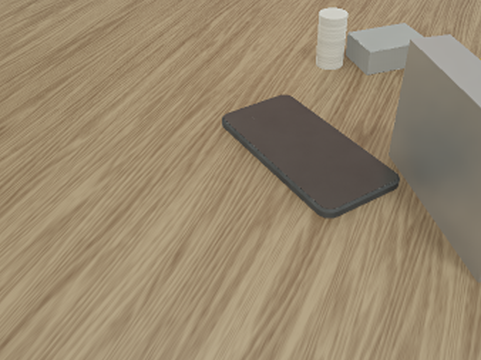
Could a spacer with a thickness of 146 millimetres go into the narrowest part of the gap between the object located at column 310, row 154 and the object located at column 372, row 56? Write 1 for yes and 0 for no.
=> 0
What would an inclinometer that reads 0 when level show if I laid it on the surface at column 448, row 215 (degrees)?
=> 90
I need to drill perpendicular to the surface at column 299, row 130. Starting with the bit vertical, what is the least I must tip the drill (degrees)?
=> 0
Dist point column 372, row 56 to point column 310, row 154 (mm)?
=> 151
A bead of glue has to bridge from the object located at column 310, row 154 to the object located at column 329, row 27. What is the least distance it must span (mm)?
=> 71
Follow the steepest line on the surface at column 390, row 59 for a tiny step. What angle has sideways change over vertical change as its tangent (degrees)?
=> 0
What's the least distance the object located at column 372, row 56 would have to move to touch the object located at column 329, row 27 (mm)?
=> 9
